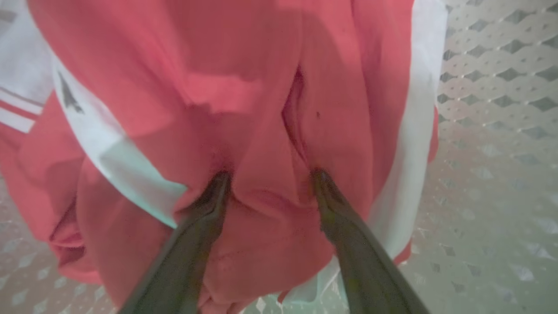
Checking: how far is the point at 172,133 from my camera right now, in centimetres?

Approx. 9.2 centimetres

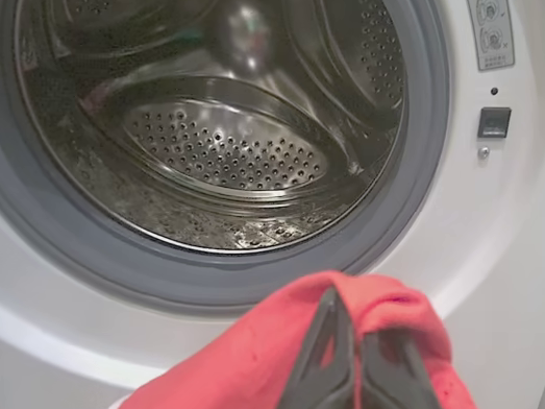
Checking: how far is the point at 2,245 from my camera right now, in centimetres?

Approx. 43.6 centimetres

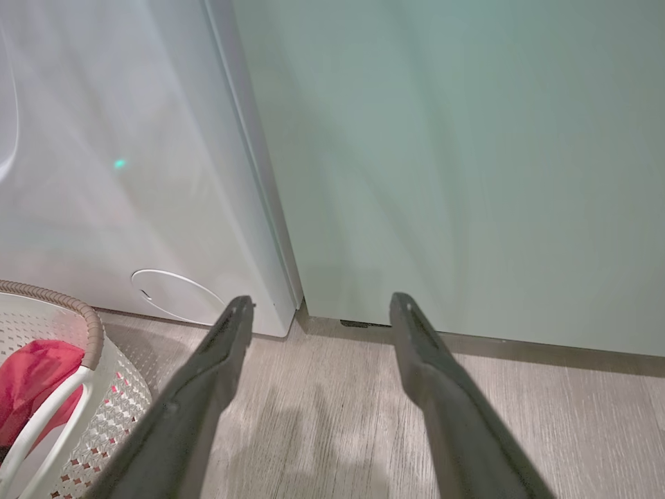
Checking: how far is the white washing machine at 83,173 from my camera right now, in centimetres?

Approx. 23.3 centimetres

